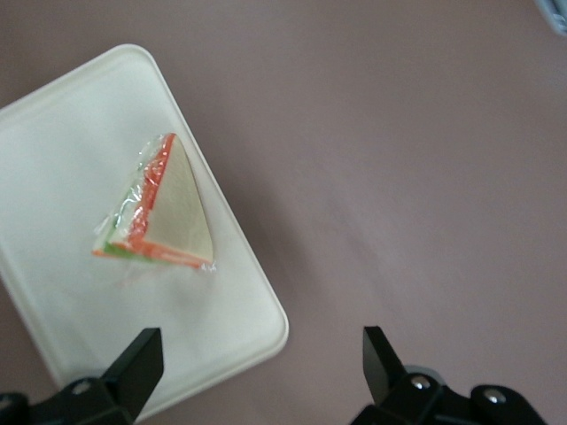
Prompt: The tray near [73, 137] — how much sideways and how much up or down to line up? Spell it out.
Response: Two hundred twenty-nine millimetres to the left and one hundred eight millimetres up.

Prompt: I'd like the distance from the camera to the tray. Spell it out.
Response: Three hundred seventy-seven millimetres.

